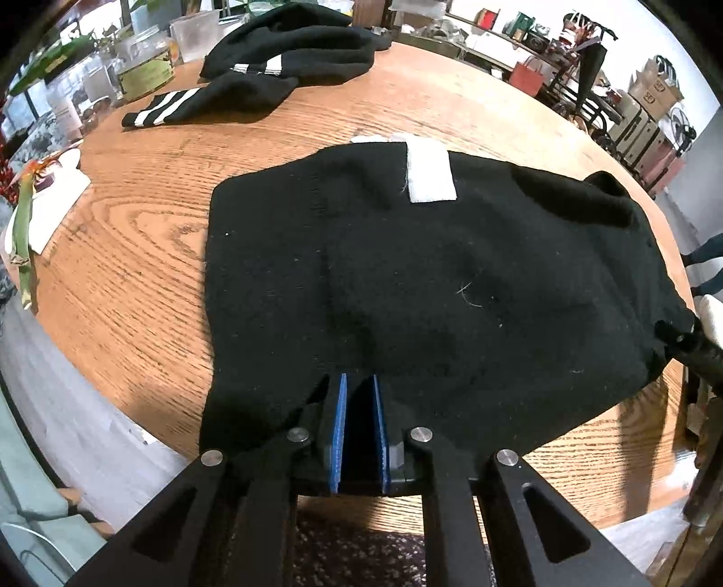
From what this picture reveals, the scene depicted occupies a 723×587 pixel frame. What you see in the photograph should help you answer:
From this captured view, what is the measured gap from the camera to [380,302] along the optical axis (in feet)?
0.448

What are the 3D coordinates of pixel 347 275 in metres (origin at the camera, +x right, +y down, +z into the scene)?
(-0.005, -0.019, 0.141)

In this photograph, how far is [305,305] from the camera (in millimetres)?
139

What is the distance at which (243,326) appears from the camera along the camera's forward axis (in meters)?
0.133

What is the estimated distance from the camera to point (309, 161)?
0.536 ft

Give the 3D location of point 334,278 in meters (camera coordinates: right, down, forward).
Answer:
(-0.012, -0.017, 0.141)

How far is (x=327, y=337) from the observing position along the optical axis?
0.440 ft

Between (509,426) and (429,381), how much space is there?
5.2 cm

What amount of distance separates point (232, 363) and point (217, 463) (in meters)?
0.068

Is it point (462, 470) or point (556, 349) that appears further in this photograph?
point (556, 349)

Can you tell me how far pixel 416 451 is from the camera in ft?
0.246

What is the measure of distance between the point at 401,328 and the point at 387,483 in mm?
80

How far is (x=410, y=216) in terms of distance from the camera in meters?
0.158

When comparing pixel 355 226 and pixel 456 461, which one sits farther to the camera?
pixel 355 226

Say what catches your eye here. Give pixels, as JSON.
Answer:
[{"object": "round wooden table", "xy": [136, 253]}]

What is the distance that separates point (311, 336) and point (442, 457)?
0.280 ft

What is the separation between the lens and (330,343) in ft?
0.436
